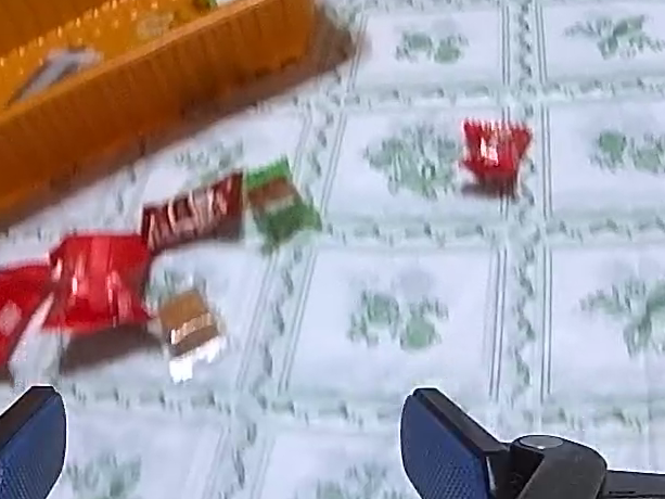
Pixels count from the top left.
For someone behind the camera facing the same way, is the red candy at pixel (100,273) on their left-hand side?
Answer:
Yes
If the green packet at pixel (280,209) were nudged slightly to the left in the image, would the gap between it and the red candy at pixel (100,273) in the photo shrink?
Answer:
Yes
